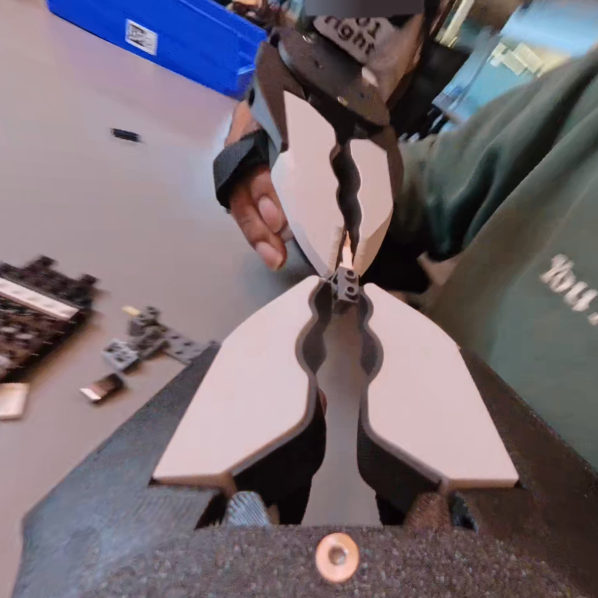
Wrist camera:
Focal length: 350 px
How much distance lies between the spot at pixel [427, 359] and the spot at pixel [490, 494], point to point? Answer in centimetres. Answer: 3.5 cm
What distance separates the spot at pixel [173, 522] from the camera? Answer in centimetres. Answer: 5.8 cm
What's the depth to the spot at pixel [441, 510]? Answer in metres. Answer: 0.054 m
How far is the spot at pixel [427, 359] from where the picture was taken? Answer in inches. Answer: 3.4 in
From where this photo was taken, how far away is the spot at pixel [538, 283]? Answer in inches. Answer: 8.6 in
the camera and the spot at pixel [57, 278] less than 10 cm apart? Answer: No
